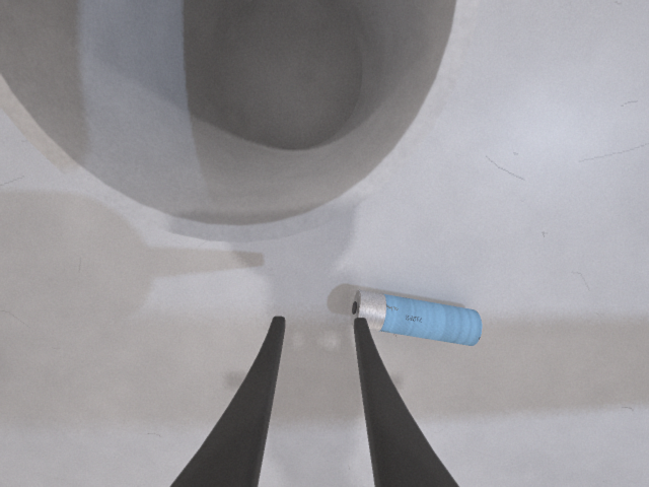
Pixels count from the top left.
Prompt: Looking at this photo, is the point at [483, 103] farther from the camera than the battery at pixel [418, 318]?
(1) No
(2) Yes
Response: 1

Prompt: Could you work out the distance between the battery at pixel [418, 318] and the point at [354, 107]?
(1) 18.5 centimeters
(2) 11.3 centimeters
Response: 2

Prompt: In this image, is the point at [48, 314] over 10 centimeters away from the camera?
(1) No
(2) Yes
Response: 2

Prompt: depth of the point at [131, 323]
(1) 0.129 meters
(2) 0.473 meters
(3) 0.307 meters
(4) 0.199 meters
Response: 4

